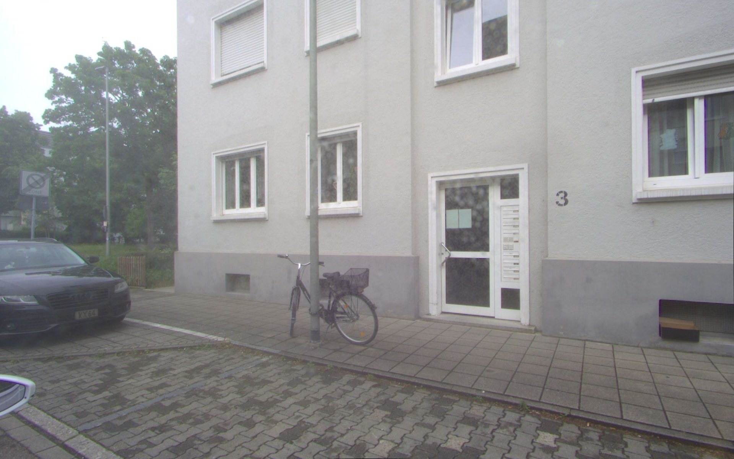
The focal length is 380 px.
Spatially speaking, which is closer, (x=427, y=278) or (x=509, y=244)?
(x=509, y=244)

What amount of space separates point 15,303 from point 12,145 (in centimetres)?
3976

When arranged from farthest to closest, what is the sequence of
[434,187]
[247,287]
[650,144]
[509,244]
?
[247,287], [434,187], [509,244], [650,144]

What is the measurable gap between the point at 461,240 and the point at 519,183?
4.06 feet

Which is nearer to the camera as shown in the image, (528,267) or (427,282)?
(528,267)

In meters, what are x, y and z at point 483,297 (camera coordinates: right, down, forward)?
(1.85, 0.94, 5.97)

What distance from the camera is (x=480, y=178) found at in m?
5.88

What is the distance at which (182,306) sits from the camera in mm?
7529

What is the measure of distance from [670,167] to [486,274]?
270 centimetres

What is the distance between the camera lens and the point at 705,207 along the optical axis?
434 centimetres

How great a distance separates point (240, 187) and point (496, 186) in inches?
229

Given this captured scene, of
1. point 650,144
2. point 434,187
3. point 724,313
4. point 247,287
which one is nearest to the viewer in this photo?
point 724,313

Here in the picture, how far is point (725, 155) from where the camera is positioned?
451cm

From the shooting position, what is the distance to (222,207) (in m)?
9.05

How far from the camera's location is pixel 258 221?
817 cm

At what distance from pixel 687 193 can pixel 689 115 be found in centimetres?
99

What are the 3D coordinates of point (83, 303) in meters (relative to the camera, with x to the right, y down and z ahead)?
(-4.05, 0.92, 5.37)

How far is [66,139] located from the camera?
71.8 feet

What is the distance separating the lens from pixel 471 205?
6.07m

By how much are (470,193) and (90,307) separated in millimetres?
5942

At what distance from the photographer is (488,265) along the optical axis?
5.94 m

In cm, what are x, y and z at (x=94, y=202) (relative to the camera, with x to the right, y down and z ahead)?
(-2619, -309, 3599)
